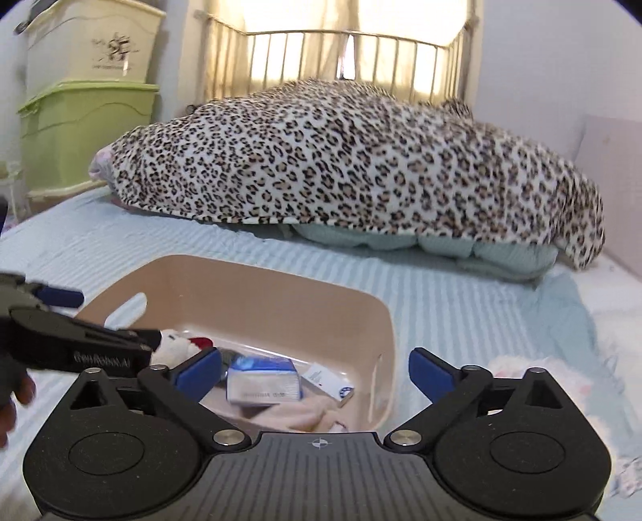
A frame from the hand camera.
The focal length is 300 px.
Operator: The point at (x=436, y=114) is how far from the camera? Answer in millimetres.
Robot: about 620 millimetres
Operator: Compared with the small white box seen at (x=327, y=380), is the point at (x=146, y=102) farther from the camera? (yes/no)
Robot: yes
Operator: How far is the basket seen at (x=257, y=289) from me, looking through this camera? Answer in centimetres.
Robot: about 36 centimetres
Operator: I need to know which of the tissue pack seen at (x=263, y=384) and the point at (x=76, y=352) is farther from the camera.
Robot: the tissue pack seen at (x=263, y=384)
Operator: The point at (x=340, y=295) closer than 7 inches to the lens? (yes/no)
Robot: no
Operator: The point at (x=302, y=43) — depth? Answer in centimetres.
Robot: about 149 centimetres
